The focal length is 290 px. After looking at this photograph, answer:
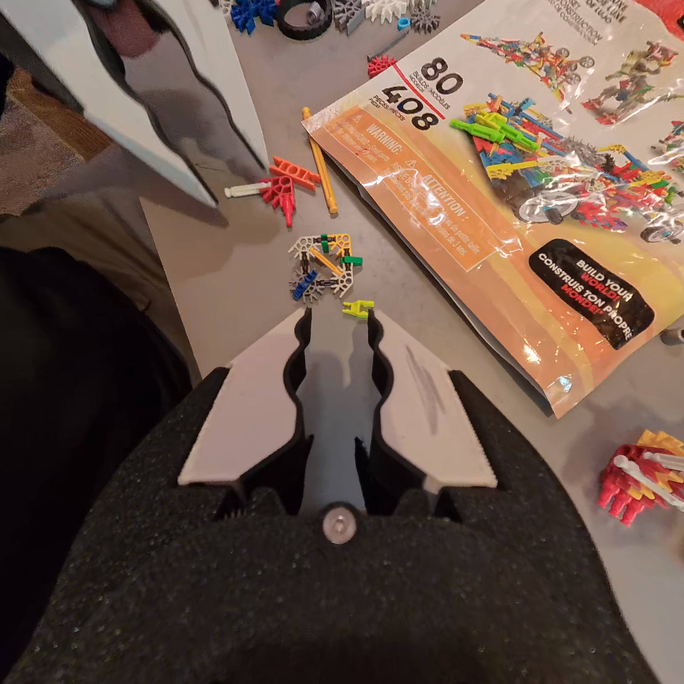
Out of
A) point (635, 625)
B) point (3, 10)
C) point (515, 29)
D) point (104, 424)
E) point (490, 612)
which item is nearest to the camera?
point (490, 612)

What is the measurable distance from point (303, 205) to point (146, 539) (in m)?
0.198

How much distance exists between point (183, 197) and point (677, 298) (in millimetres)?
318

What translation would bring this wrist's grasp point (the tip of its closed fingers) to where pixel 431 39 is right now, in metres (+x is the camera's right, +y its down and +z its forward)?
(0.066, -0.210, 0.061)

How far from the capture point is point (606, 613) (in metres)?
0.045

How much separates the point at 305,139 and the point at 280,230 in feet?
0.248

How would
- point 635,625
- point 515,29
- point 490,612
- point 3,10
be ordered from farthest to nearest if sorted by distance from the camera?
point 515,29 → point 635,625 → point 3,10 → point 490,612

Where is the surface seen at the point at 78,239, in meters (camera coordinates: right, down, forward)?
(-0.287, -0.112, 0.313)

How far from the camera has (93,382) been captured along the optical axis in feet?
0.637

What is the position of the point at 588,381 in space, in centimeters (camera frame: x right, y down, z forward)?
(13.4, 2.1, 15.6)

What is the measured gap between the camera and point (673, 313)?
0.163 meters

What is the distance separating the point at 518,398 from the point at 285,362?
0.467 ft

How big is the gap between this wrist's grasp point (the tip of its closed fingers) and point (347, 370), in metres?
0.040

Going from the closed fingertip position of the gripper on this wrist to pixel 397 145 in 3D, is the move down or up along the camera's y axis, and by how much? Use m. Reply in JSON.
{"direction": "up", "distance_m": 0.116}

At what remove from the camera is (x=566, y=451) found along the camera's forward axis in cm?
15.9

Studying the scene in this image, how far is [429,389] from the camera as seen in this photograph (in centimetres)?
8.7

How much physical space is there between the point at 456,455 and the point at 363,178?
178mm

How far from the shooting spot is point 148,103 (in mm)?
228

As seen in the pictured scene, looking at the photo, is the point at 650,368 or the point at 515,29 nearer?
the point at 650,368

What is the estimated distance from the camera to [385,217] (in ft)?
0.605

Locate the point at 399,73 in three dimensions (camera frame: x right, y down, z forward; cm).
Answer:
(4.3, -19.8, 21.2)

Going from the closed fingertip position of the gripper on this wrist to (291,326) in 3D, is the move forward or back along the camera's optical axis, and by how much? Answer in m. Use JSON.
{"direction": "back", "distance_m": 0.035}

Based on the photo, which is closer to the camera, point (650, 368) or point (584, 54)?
point (650, 368)

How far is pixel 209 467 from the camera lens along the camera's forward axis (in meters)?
0.065

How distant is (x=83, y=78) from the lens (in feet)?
0.414

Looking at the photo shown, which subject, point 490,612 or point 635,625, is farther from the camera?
point 635,625

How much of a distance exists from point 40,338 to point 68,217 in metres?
0.229
